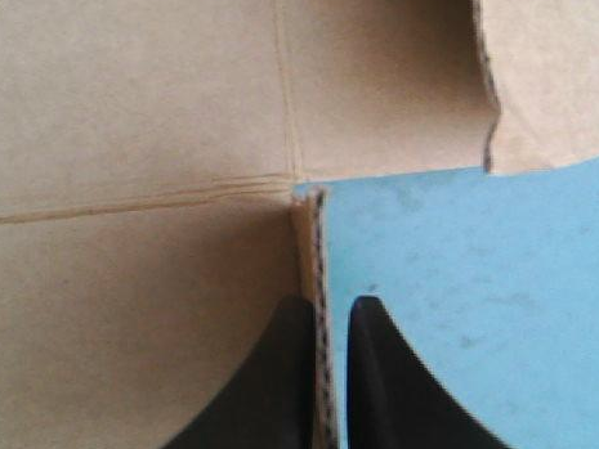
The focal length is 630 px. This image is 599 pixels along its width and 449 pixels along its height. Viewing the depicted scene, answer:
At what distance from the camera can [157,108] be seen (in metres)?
0.154

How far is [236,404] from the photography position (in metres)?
0.084

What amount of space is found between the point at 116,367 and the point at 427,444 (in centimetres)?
10.3

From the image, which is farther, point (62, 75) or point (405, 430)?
point (62, 75)

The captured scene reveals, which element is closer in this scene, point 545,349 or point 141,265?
point 141,265

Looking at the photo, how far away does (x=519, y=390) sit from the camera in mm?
191

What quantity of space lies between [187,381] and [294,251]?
4.1cm

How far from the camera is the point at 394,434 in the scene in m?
0.077

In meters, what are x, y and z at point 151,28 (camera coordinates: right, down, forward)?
(-0.036, -0.047, 0.151)

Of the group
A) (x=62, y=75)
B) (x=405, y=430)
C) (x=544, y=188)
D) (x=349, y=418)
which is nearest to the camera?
(x=405, y=430)

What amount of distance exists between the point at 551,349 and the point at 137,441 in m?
0.120

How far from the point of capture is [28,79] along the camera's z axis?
5.75 inches

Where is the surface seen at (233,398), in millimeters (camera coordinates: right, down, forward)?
(-9, 23, 86)

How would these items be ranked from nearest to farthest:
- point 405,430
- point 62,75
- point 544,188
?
point 405,430
point 62,75
point 544,188

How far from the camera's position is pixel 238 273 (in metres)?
0.163

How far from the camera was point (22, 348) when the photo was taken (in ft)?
0.501

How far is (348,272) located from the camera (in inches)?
6.85

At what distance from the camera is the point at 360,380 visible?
0.098m

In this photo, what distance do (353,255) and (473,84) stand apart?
0.058 meters

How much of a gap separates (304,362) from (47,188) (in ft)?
0.277

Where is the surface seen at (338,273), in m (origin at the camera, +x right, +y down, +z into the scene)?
(0.010, 0.013, 0.173)

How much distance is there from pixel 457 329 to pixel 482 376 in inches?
0.64

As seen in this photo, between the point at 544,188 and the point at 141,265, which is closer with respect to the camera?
the point at 141,265
